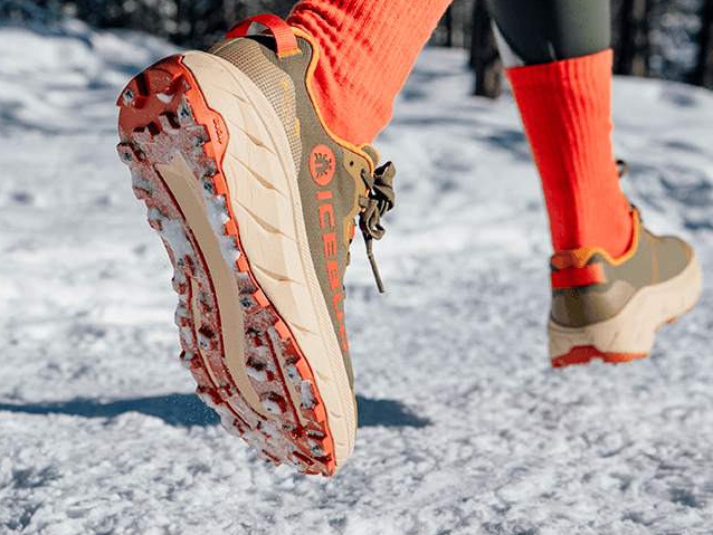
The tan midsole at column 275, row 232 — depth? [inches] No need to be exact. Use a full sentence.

Looking through the camera, the tan midsole at column 275, row 232 is about 26 inches away.

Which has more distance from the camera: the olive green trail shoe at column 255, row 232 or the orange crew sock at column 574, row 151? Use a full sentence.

Ranking the orange crew sock at column 574, row 151 and the olive green trail shoe at column 255, row 232 by depth, the farther comes out as the orange crew sock.

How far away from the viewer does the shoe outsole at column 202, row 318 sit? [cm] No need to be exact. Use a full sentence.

The depth of the shoe outsole at column 202, row 318 is 67 centimeters.

